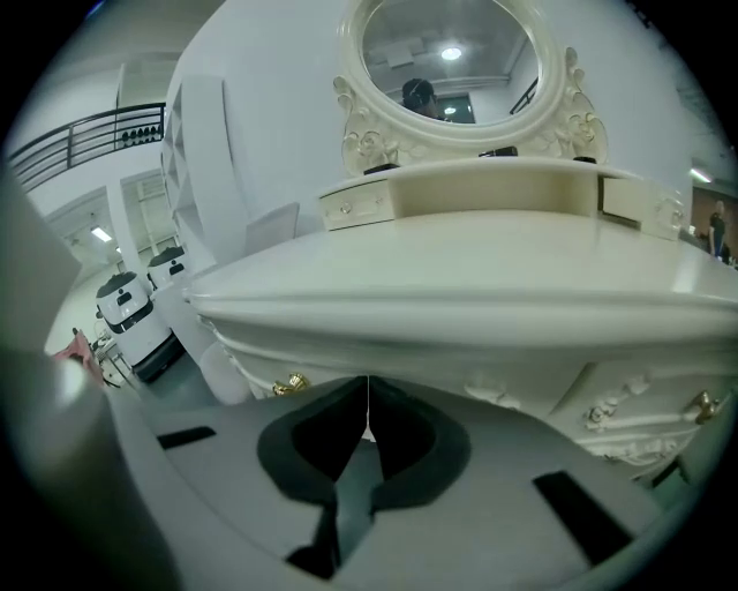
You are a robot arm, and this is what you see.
The scene depth at the surface at (468,323) is 4.8 centimetres.
Comparing the surface at (314,203) and the surface at (459,172), the more distant object is the surface at (314,203).
Between the surface at (376,148) and the surface at (215,199), the one more in the foreground is the surface at (376,148).
The surface at (246,215) appears at a camera distance of 79.7 centimetres.
The depth of the surface at (353,137) is 35.2 centimetres.
